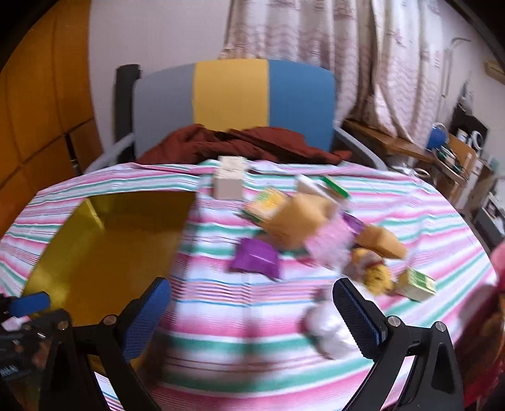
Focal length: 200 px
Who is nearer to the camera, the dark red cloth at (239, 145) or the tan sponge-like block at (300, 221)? The tan sponge-like block is nearer.
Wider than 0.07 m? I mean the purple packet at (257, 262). No.
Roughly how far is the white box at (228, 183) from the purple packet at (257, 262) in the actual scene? Straight line: 0.169 m.
